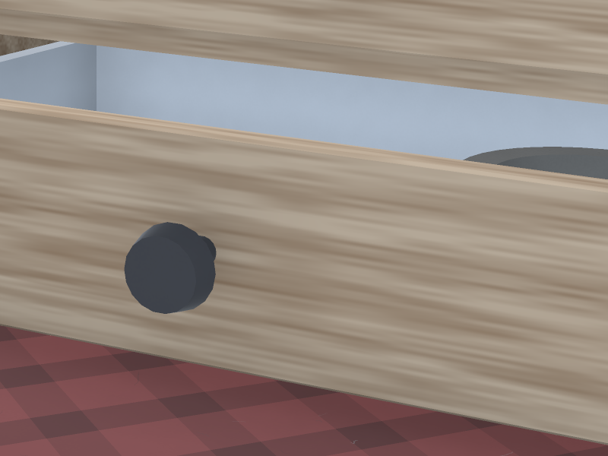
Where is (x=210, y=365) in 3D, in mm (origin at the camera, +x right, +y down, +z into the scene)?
(-30, 44, 485)

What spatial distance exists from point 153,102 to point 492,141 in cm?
16.4

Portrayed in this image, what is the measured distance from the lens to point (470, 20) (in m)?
0.527

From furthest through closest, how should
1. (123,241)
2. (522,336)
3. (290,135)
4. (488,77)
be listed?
(290,135) > (488,77) > (123,241) > (522,336)

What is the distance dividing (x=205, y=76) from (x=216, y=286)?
0.783 feet

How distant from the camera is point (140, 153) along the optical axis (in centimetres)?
47.6

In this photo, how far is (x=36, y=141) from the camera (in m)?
0.489

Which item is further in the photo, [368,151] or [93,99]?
[93,99]

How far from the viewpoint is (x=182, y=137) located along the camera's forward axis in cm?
46.9

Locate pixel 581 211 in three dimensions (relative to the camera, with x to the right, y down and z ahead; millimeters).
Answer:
(77, -5, 425)

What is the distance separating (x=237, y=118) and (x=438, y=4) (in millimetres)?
186

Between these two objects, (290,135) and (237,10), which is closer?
(237,10)

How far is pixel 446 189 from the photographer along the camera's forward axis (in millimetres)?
439

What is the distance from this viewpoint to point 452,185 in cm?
43.8

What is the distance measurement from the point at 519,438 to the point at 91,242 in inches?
5.87

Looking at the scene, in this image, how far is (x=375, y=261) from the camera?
453mm

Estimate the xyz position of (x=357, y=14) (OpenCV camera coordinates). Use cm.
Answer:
(1.9, -7.6, 54.2)

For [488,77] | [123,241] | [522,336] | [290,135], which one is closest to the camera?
[522,336]

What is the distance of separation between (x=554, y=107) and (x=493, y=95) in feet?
0.087

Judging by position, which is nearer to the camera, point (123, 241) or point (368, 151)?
point (368, 151)

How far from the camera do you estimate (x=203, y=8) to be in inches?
22.24

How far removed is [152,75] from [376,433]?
289 millimetres

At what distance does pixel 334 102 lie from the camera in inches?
26.62
